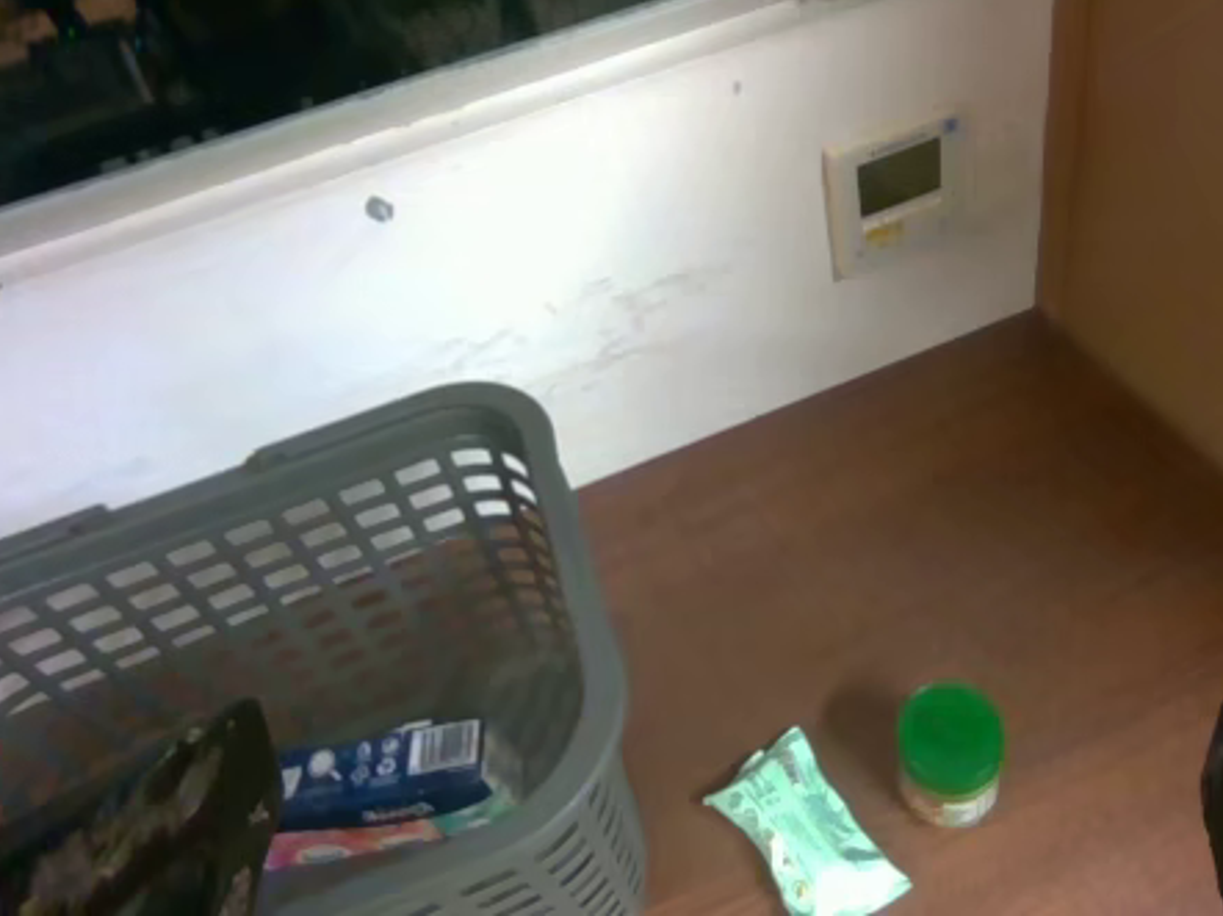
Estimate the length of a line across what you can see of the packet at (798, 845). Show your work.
Physical size ≈ 6.7 cm
Endpoints: (770, 865), (849, 809)
Apparent size = √((849 − 770)² + (865 − 809)²) = 97 px
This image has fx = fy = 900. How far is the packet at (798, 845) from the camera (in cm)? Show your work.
Distance from the camera = focal length × physical size ÷ apparent size = 900 × 6.7 ÷ 97 = 62.2 cm
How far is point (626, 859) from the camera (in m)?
0.491
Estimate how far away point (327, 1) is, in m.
0.592
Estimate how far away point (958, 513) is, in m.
0.779
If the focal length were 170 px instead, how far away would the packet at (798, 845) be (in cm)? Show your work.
Distance from the camera = focal length × physical size ÷ apparent size = 170 × 6.7 ÷ 97 = 11.7 cm
